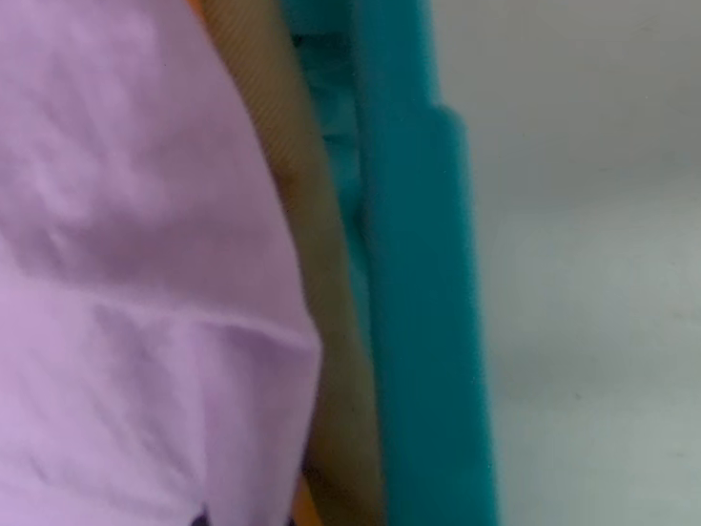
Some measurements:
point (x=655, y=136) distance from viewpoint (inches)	7.5
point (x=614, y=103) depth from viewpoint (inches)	7.6
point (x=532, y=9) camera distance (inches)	8.0
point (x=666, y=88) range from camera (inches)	7.5
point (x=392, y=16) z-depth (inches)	4.1
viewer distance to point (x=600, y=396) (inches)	7.6
